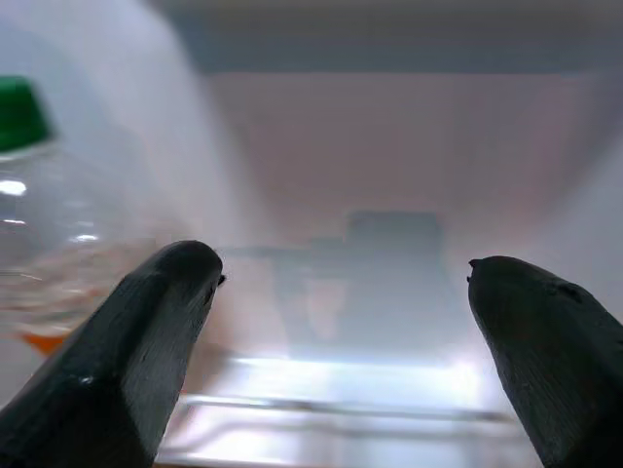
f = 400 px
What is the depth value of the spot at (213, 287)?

~104 millimeters

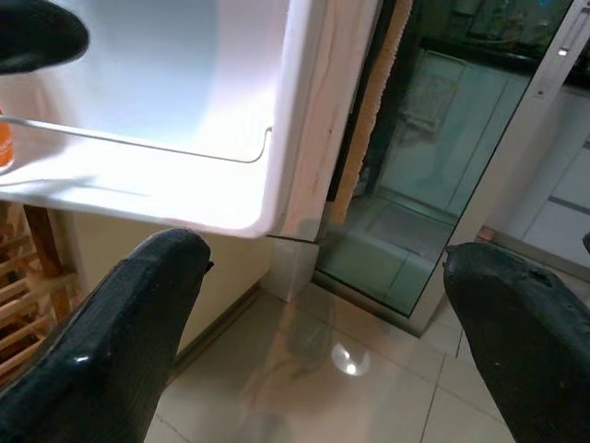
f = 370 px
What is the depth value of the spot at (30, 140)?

~275 millimeters

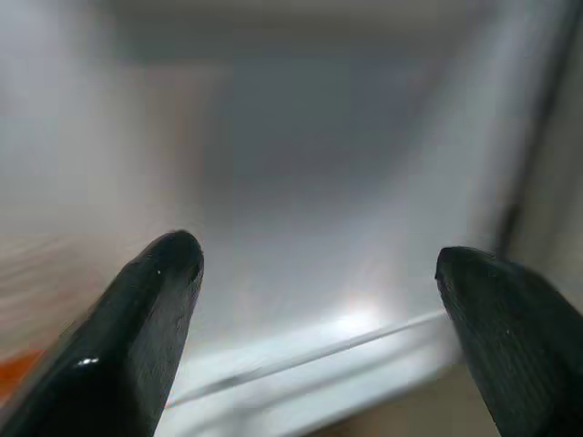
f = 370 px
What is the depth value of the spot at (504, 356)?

~72 millimeters

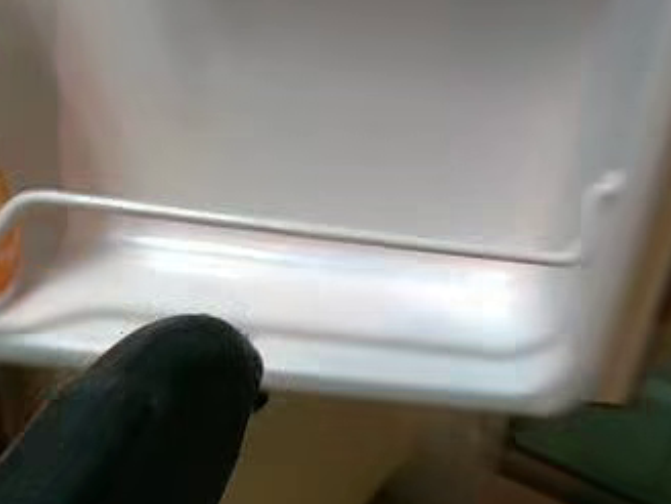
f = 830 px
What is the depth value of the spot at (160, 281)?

~302 millimeters

